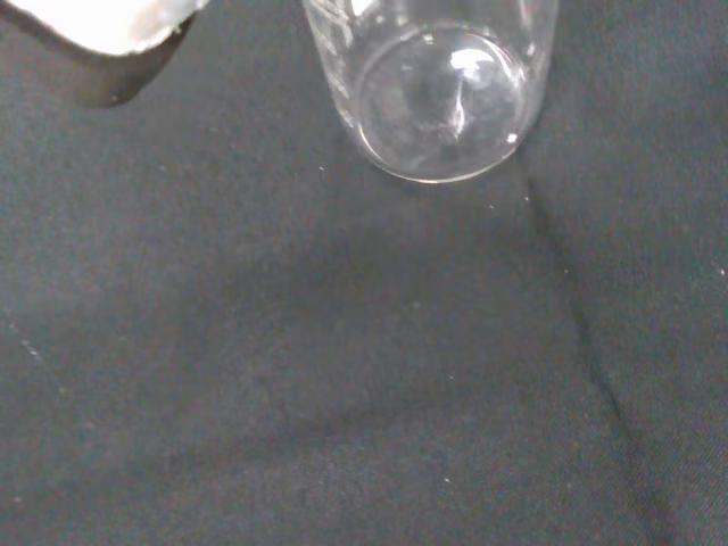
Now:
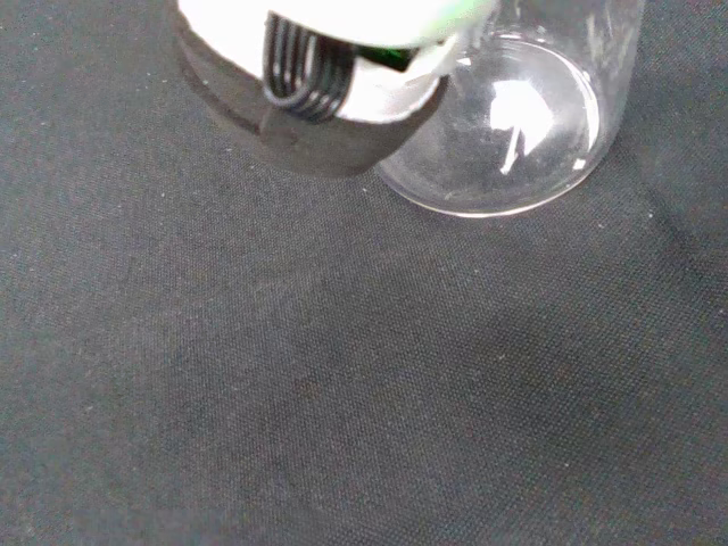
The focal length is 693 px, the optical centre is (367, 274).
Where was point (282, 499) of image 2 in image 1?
[265, 405]
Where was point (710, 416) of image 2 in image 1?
[550, 347]
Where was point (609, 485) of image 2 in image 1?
[480, 393]
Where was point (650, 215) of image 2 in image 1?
[526, 198]
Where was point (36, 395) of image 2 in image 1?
[81, 333]
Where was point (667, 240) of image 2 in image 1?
[537, 218]
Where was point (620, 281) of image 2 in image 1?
[501, 250]
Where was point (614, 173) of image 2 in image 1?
[505, 163]
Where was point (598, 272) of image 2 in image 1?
[487, 243]
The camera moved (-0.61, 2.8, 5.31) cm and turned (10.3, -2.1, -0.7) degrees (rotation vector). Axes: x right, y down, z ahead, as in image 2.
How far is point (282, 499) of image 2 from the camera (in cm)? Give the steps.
In image 1: (265, 405)
Lens distortion: small
Corrected for the turn = (265, 405) rotated by (-10.3, 2.1, 0.7) degrees = (284, 538)
Parallax in y = 538 - 499 = 39 px
Pixels from centre = 538 - 274 = 264 px
Depth = (focal length * move down - pixels from centre * move ahead) / parallax = (693 * 2.8 - 264 * 5.31) / 39 = (1940.4 - 1401.84) / 39 = 538.56 / 39 = 13.8 cm
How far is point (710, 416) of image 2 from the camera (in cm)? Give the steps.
In image 1: (550, 347)
Lens distortion: small
Corrected for the turn = (550, 347) rotated by (-10.3, 2.1, 0.7) degrees = (583, 481)
Parallax in x = 583 - 710 = -127 px
Pixels from centre = 583 - 367 = 216 px
Depth = (focal length * move right - pixels from centre * move ahead) / parallax = (693 * (-0.61) - 216 * 5.31) / (-127) = (-422.73 - 1146.96) / (-127) = -1569.69 / (-127) = 12.4 cm
